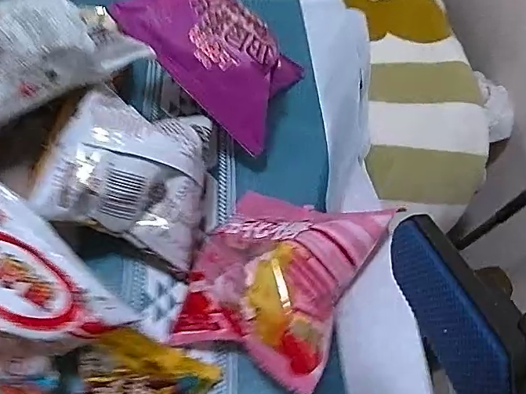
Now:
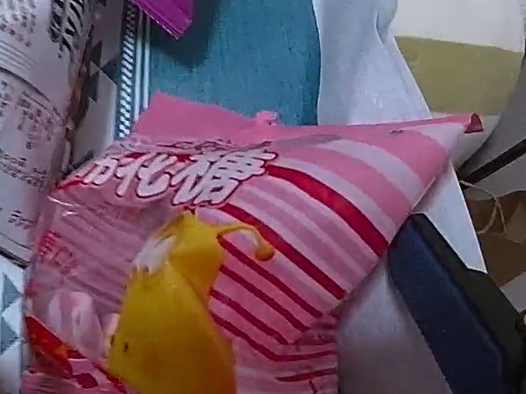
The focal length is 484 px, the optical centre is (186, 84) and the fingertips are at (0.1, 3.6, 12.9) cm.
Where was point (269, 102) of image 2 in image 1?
[300, 194]
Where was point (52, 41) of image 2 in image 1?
[202, 160]
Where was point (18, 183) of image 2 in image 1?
[186, 229]
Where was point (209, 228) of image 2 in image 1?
[288, 247]
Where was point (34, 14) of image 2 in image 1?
[197, 148]
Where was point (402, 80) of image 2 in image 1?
[370, 188]
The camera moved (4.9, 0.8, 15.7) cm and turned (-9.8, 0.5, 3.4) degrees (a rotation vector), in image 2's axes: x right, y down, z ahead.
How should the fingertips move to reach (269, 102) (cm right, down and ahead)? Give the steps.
In image 1: (300, 194)
Lens distortion: too large to triangulate
Depth by eye ≈ 18.5 cm
Right of the camera = (x - centre x) * depth / focal length = (269 - 186) * 18.5 / 484 = 3.2 cm
Down from the camera = (y - centre y) * depth / focal length = (102 - 84) * 18.5 / 484 = 0.7 cm
From the fingertips = (right, down, depth) - fingertips = (3.2, 0.7, 18.5) - (0.1, 3.6, 12.9) = (3.1, -2.9, 5.6) cm
Between the fingers? no
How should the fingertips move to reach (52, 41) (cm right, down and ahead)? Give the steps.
In image 1: (202, 160)
Lens distortion: small
With the camera's turn undone = (202, 160) rotated by (9.8, -0.5, -3.4) degrees = (200, 76)
Shift in x = 200 - 52 = 148 px
Pixels from centre = 200 - 186 = 14 px
Depth = (focal length * move right - pixels from centre * move ahead) / shift = (484 * 4.9 - 14 * 15.7) / 148 = (2371.6 - 219.8) / 148 = 2151.8 / 148 = 14.5 cm
Right of the camera ≈ -4.2 cm
Down from the camera ≈ -1.3 cm
From the fingertips = (right, down, depth) - fingertips = (-4.2, -1.3, 14.5) - (0.1, 3.6, 12.9) = (-4.3, -4.9, 1.6) cm
Between the fingers? no
